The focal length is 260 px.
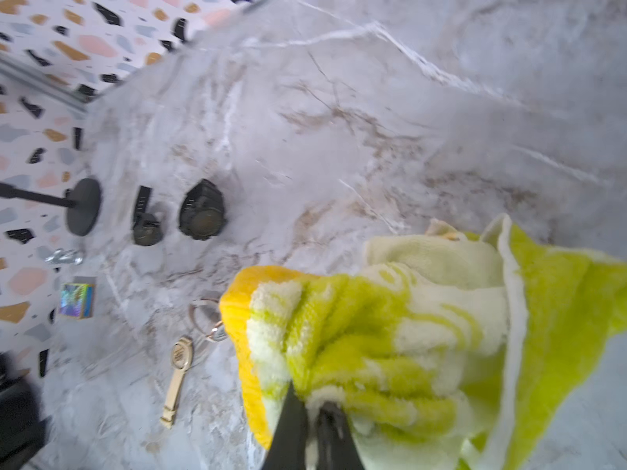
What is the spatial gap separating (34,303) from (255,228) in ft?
2.01

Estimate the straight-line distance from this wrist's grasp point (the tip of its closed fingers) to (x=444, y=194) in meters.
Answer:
0.21

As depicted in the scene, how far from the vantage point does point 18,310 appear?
55.9 centimetres

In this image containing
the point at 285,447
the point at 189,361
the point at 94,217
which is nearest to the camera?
the point at 285,447

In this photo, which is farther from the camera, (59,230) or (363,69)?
(59,230)

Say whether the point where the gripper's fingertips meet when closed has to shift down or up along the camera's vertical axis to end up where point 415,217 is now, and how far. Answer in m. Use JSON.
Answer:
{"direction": "up", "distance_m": 0.066}

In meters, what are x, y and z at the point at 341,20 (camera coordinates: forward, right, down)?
(0.329, 0.036, -0.251)

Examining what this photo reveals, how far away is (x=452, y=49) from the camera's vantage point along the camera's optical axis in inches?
10.34

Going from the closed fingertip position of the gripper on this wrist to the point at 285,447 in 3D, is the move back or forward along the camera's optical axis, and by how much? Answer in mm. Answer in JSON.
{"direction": "back", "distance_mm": 32}

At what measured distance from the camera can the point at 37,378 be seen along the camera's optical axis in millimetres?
577

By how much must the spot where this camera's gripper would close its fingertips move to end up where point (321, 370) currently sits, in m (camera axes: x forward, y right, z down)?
(-0.016, 0.002, -0.012)

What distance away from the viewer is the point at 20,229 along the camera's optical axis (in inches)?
22.31

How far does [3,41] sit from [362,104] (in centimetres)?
73.1

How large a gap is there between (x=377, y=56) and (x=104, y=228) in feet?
1.82

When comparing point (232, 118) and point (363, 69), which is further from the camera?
point (232, 118)

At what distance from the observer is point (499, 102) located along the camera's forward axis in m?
0.24

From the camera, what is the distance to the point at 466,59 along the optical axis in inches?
10.04

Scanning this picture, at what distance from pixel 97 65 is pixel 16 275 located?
45.5 cm

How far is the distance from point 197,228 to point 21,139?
57.9cm

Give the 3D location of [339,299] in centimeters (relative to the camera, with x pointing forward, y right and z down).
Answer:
(9.0, 0.9, 2.0)

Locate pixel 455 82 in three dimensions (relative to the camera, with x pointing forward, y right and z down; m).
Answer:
(0.257, 0.138, -0.139)

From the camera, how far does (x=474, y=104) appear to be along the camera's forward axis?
0.25 m

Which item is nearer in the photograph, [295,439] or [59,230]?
[295,439]

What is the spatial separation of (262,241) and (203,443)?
0.813 ft

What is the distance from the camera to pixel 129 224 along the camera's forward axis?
474 millimetres

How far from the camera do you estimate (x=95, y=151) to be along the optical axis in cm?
57.7

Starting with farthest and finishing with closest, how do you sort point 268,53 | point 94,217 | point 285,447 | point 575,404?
1. point 94,217
2. point 268,53
3. point 575,404
4. point 285,447
